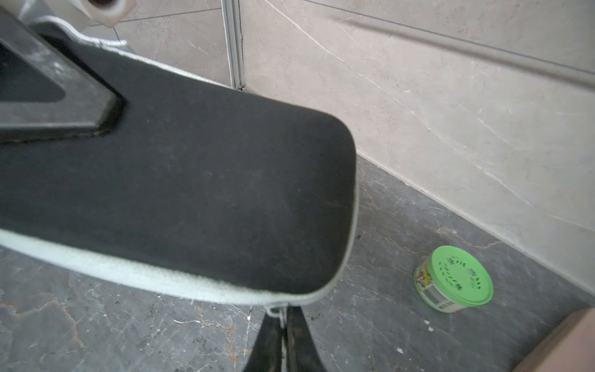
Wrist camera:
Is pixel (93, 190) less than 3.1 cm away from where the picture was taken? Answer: Nope
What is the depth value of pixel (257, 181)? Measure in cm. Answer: 8.9 cm
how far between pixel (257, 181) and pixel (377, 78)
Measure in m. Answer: 0.397 m
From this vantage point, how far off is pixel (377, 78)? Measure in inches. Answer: 15.3 in
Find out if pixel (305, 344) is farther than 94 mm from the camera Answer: Nope
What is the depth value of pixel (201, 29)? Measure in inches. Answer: 21.5 in
